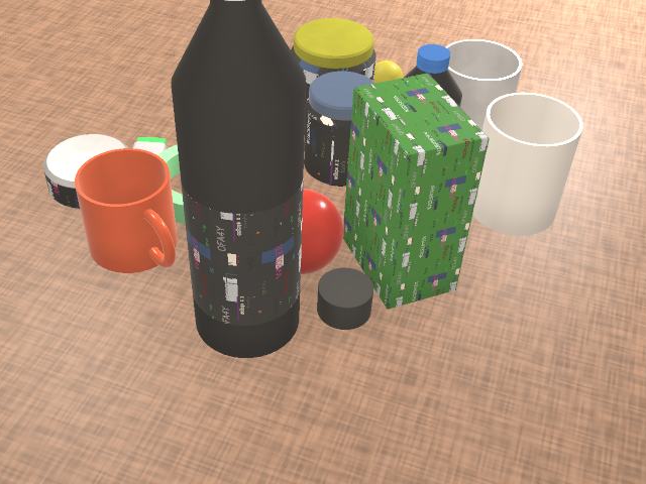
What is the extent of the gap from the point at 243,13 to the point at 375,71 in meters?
0.46

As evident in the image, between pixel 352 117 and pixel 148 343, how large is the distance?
0.25 metres

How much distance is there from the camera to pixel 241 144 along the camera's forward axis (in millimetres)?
507

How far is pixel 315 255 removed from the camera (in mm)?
683

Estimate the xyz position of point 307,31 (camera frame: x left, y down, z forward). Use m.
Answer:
(0.016, -0.218, 0.834)

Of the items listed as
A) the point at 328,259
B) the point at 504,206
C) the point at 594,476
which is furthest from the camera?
the point at 504,206

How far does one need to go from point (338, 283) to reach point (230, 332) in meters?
0.10

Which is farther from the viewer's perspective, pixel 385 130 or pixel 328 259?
pixel 328 259

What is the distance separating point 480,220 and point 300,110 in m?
0.32

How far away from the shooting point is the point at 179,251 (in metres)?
0.74

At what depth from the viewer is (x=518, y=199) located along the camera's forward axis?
0.74 m

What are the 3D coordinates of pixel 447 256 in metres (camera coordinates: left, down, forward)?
(-0.104, 0.012, 0.680)

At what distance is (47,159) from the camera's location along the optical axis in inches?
30.53

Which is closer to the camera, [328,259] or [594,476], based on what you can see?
[594,476]

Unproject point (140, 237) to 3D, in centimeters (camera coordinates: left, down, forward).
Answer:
(15.7, -0.4, 69.2)

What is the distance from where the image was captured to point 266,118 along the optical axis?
19.65 inches

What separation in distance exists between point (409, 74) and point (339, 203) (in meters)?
0.14

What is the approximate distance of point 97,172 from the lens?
72.0 cm

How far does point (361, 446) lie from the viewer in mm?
596

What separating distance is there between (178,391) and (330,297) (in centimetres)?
14.4

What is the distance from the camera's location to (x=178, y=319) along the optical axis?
67.9 cm

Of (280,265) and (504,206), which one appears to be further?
(504,206)

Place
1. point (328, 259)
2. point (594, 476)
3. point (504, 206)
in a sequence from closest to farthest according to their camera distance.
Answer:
point (594, 476) < point (328, 259) < point (504, 206)
